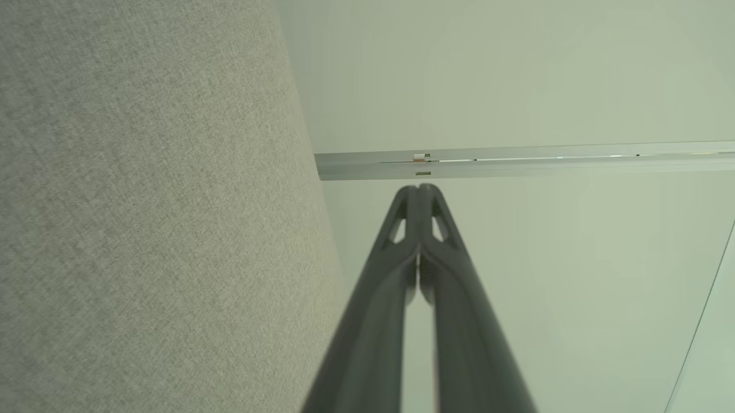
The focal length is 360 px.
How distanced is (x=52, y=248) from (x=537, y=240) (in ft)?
2.910

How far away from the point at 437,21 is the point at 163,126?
1.791 ft

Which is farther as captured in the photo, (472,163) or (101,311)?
(472,163)

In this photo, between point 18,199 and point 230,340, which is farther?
point 230,340

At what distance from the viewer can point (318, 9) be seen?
0.623m

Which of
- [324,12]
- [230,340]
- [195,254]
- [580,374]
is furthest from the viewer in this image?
[580,374]

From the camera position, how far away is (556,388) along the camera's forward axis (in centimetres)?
111.2

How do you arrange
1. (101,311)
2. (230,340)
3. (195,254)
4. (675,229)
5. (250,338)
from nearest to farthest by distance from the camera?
1. (101,311)
2. (195,254)
3. (230,340)
4. (250,338)
5. (675,229)

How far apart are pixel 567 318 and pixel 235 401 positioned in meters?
0.979

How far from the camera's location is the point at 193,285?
22.5 centimetres

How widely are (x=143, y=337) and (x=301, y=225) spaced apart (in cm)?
20.6

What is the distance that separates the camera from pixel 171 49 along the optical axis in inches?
7.94

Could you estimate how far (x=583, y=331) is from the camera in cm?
99.2

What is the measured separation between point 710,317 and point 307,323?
3.645 feet

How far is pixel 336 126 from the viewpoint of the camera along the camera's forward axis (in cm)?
76.3

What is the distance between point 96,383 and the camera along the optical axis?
16.9 centimetres

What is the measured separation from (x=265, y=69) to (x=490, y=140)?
0.539m

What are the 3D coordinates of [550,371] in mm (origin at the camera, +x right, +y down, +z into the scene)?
(559, 506, 1075)

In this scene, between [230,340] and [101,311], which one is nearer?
[101,311]

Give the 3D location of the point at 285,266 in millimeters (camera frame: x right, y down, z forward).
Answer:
(-74, 54, 345)

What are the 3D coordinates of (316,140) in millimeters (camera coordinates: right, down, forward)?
(-110, -146, 791)

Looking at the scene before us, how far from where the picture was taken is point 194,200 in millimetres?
223

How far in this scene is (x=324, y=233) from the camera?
1.570 feet
